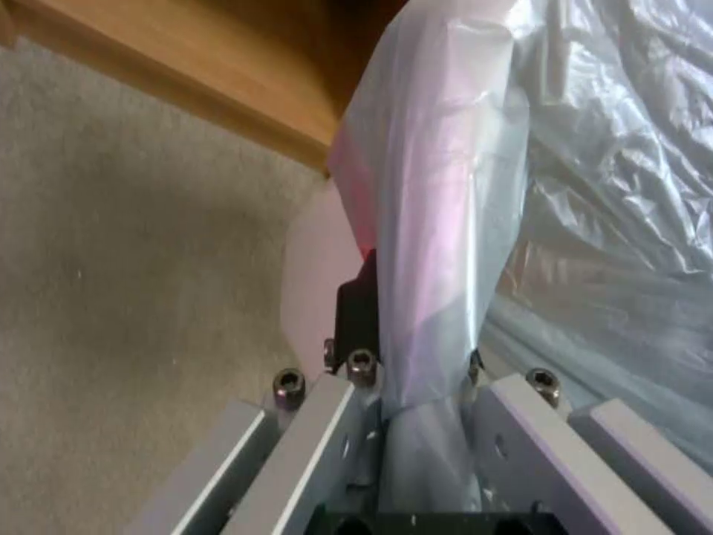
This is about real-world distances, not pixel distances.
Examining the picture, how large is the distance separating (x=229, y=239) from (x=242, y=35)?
0.19m

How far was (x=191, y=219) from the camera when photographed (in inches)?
16.95

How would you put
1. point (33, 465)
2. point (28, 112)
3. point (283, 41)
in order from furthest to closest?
point (283, 41) → point (28, 112) → point (33, 465)

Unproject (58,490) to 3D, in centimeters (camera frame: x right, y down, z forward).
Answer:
(-25.8, 14.3, 30.9)

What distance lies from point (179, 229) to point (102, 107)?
133 mm

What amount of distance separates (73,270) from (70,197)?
0.198ft

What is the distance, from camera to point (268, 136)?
484mm

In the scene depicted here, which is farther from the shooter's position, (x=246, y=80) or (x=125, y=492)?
(x=246, y=80)

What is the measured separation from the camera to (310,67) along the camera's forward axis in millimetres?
494

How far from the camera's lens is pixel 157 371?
371mm

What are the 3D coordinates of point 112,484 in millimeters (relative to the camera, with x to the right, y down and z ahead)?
(-225, 148, 330)

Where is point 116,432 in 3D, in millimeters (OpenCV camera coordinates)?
(-228, 116, 340)

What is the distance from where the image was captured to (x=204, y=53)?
0.42 meters

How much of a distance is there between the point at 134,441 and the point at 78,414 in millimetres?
51

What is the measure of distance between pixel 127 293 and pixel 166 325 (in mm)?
46

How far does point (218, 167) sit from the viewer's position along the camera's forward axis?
1.522ft

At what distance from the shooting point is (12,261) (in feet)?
1.10

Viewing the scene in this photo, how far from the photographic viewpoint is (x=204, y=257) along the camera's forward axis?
42.8 centimetres

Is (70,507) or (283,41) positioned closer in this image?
(70,507)

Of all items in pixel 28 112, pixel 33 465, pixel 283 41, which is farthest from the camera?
pixel 283 41

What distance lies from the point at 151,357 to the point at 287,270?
16.8cm

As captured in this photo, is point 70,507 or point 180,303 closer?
point 70,507

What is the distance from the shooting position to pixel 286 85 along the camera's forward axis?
1.531 ft
